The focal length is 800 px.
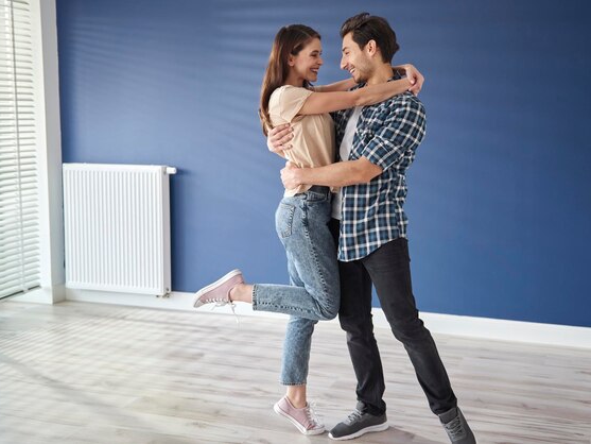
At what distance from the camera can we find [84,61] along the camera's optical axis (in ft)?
15.5

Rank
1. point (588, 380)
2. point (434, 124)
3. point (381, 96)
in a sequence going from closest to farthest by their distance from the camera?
point (381, 96)
point (588, 380)
point (434, 124)

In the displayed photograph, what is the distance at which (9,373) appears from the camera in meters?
3.51

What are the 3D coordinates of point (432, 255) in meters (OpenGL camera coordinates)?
(0.71, -0.17, -4.17)

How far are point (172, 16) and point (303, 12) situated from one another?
0.79 m

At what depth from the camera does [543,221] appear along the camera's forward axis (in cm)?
397

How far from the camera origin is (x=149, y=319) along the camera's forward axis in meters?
4.46

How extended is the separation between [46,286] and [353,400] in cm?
235

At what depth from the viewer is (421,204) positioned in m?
4.16

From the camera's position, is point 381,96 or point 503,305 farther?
point 503,305

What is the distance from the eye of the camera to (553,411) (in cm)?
312

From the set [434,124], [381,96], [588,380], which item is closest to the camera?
[381,96]

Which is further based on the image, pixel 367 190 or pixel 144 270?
pixel 144 270

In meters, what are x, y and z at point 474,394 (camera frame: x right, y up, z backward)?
(0.74, -0.71, -3.30)

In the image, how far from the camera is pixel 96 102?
15.5ft

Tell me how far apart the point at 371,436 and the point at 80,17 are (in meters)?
3.09

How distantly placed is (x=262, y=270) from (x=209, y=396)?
135 centimetres

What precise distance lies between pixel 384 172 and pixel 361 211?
148 millimetres

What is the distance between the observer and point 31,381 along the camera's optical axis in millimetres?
3400

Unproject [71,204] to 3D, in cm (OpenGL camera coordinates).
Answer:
(-133, 10, -474)

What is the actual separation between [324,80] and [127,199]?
4.32ft

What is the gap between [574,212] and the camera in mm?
3923

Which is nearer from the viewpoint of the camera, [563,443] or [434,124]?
[563,443]
